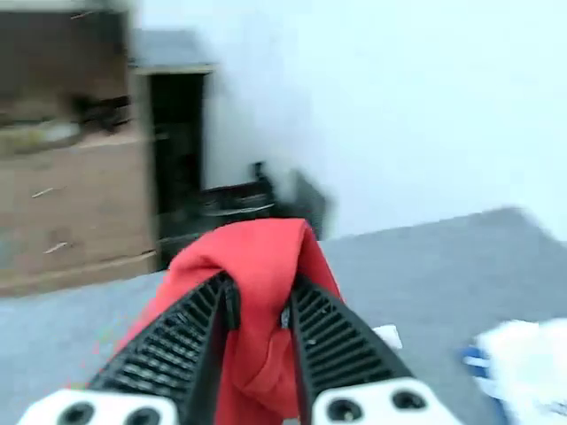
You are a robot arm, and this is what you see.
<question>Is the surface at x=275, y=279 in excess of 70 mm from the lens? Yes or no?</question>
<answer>yes</answer>
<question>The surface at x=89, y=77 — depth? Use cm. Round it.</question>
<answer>It's 117 cm away.</answer>
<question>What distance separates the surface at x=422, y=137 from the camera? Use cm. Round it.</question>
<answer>Maybe 90 cm.</answer>
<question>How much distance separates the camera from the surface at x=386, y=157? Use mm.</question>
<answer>About 1006 mm from the camera.</answer>
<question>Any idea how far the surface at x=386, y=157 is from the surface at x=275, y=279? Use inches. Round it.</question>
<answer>Best guess: 37 in.</answer>
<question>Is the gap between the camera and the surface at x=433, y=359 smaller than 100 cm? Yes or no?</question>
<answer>yes</answer>
